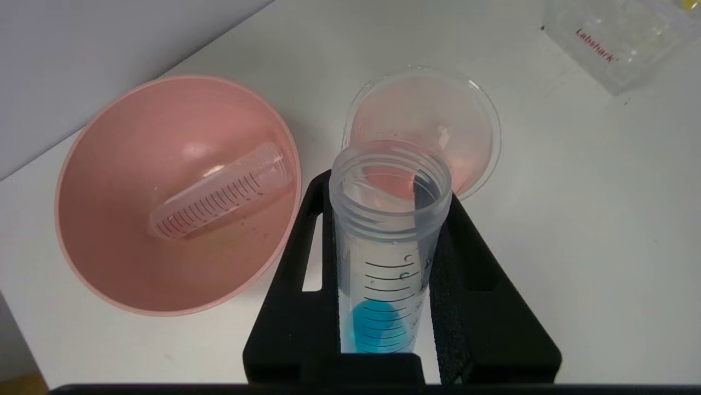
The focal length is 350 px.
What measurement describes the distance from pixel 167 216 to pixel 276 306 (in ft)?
0.68

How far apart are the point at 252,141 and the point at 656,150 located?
326 millimetres

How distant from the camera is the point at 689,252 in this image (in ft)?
0.88

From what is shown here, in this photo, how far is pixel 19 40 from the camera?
0.730 feet

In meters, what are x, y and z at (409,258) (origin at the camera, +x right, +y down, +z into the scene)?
(0.017, 0.017, 0.098)

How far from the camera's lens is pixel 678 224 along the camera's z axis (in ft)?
0.90

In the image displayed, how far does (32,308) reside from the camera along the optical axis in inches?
10.87

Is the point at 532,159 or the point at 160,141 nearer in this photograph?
the point at 160,141

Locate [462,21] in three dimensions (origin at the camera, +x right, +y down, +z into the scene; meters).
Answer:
(0.106, -0.158, 0.321)

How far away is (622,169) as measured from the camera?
0.935 ft

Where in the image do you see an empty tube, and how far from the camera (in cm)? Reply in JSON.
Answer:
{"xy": [218, 192], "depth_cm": 24.1}

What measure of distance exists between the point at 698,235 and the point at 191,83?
389mm

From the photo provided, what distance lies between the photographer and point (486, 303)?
0.07 m

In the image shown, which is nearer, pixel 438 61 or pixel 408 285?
pixel 408 285

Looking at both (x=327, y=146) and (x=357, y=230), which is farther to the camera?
(x=327, y=146)

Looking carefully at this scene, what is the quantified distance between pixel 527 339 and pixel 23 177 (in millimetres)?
388

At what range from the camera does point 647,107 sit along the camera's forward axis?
0.30 meters

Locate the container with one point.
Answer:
(424, 128)

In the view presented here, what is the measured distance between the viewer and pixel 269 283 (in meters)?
0.28
